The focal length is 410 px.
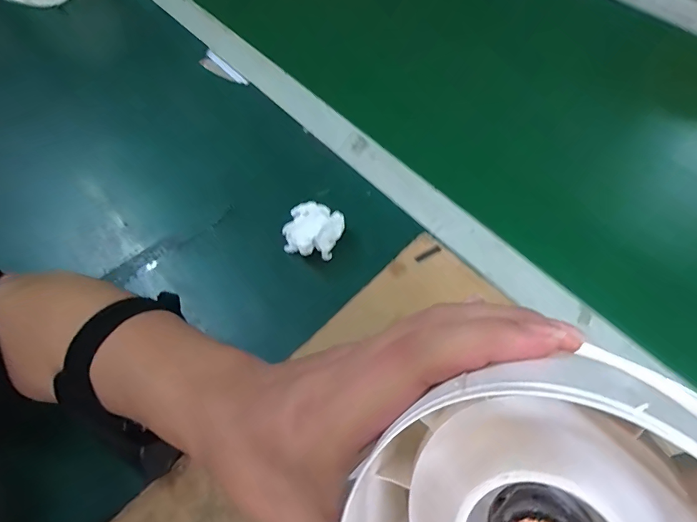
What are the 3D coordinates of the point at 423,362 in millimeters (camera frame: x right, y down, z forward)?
(25, 33, 137)

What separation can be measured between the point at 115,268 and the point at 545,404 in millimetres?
373

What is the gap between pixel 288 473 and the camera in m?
0.161

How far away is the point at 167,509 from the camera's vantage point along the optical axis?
28.1 centimetres

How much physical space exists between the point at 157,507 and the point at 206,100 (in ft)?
1.737

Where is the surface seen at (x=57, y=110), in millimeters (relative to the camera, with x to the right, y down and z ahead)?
(-466, -243, 655)

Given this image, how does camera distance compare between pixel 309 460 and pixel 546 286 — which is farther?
pixel 546 286

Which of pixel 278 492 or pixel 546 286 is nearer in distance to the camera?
pixel 278 492

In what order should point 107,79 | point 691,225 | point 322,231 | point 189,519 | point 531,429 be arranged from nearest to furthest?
point 531,429
point 189,519
point 322,231
point 691,225
point 107,79

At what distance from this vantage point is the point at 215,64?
1.702ft

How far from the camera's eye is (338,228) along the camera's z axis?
36.1 cm

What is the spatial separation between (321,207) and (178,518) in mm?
256

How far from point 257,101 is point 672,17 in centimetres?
50.0

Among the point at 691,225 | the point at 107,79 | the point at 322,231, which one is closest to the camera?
the point at 322,231

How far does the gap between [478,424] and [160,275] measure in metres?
0.322

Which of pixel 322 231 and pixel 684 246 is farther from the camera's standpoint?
pixel 684 246

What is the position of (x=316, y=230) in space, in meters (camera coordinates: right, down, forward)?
(-0.027, -0.026, 0.350)

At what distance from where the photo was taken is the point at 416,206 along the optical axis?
400 mm

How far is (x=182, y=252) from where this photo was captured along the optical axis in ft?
1.286

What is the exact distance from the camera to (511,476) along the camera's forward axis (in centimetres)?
13.4

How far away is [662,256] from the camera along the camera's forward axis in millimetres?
638

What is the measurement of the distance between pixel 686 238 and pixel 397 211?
48.6cm

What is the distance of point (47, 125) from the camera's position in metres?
0.617
